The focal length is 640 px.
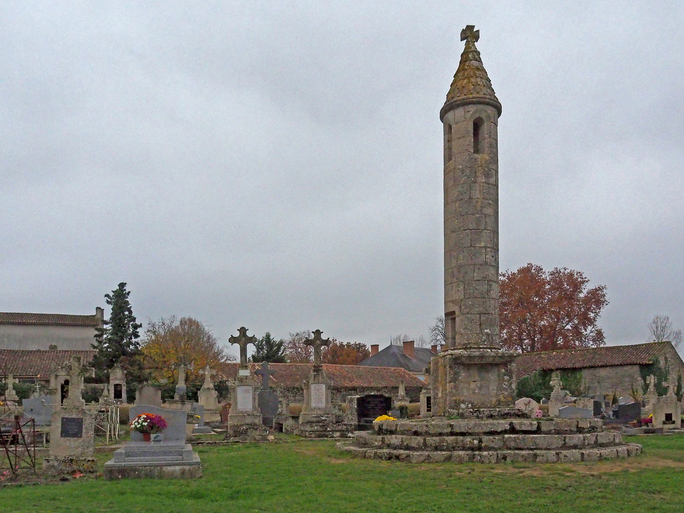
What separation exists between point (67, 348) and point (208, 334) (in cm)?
1177

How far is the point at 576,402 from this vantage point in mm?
26983

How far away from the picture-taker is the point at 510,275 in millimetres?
49545

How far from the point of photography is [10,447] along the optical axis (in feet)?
52.0

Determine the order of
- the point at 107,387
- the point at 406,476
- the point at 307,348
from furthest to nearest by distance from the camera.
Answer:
1. the point at 307,348
2. the point at 107,387
3. the point at 406,476

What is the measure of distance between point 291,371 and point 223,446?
24.2 metres

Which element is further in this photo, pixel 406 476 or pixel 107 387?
pixel 107 387

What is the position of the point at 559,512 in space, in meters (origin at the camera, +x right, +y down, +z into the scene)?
(2.75, 3.23, 8.02)

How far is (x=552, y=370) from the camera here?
127 ft

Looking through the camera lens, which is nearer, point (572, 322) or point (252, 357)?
point (572, 322)

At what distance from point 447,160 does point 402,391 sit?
67.8 feet

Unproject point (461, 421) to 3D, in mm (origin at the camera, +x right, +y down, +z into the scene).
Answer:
(2484, 3439, 13268)

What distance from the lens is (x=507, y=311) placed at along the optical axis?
47528 millimetres

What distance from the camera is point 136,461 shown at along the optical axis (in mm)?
11776

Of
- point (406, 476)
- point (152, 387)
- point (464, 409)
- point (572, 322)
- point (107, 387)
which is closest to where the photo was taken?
point (406, 476)

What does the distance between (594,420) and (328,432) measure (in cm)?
1011

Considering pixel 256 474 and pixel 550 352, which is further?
pixel 550 352

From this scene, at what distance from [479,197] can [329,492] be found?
328 inches

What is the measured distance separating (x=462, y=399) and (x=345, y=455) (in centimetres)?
291

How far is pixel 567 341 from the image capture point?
47.2 metres

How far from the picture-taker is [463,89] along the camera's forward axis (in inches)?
626

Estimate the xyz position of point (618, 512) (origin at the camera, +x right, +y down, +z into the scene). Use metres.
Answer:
(3.51, 3.24, 8.04)

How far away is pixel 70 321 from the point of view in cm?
5486
